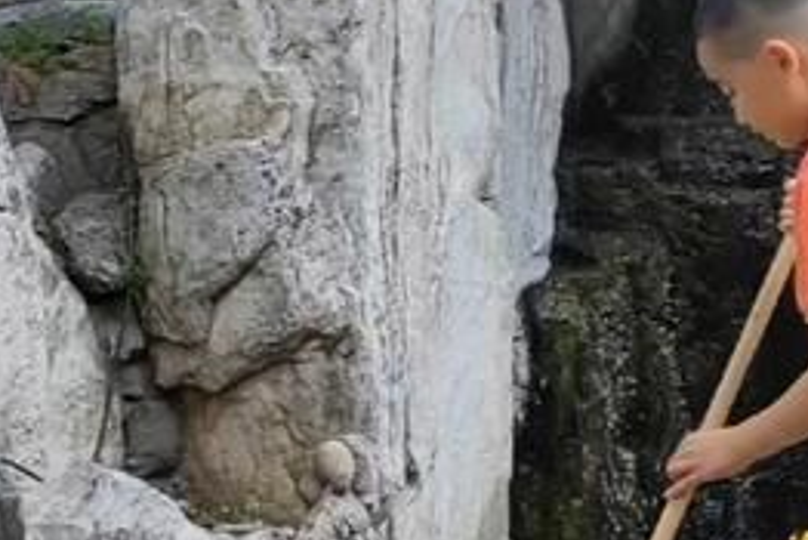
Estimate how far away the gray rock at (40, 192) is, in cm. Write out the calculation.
Endpoints: (16, 141), (46, 233)
True span ~ 23.3 cm
Span in pixels = sqrt((46 - 16)**2 + (233 - 141)**2) = 97 px
Focal length ~ 1940 px
Distance = focal length * true span / span in pixels = 1940 * 23.3 / 97 = 466.0 cm
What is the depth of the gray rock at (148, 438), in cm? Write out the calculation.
Endpoints: (153, 394), (153, 482)
True span ~ 21.4 cm
Span in pixels = 482 - 394 = 88 px
Distance = focal length * true span / span in pixels = 1940 * 21.4 / 88 = 471.8 cm
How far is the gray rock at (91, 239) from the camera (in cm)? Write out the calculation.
Endpoints: (91, 191), (91, 299)
True span ~ 25.8 cm
Span in pixels = 299 - 191 = 108 px
Distance = focal length * true span / span in pixels = 1940 * 25.8 / 108 = 463.4 cm
